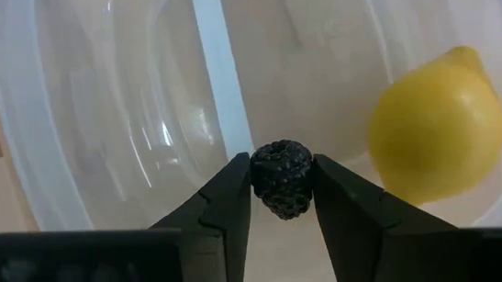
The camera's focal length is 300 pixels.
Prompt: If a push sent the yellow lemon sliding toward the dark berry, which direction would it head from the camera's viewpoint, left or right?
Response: left

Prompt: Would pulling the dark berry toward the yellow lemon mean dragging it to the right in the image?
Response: yes

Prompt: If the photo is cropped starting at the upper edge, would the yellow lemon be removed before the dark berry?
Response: yes

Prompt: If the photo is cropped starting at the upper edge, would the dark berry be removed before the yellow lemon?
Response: no

